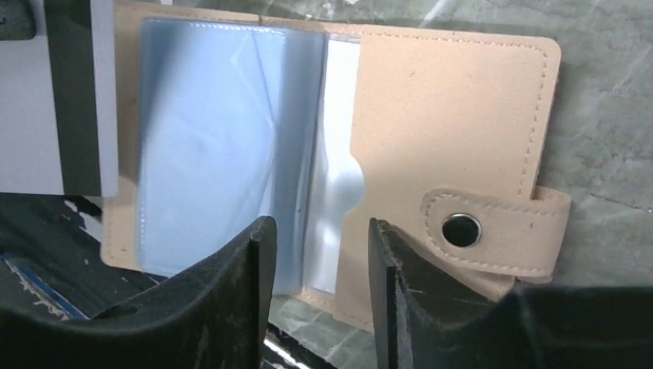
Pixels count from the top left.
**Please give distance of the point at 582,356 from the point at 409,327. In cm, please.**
I'd say 3.7 cm.

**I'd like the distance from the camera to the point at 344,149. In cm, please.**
Roughly 15.4 cm from the viewpoint.

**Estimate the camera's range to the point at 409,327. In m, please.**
It's roughly 0.066 m from the lens.

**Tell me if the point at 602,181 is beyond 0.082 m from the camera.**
Yes

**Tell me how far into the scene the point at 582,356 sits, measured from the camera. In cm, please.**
I'd say 3.1 cm.

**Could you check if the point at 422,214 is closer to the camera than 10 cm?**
No

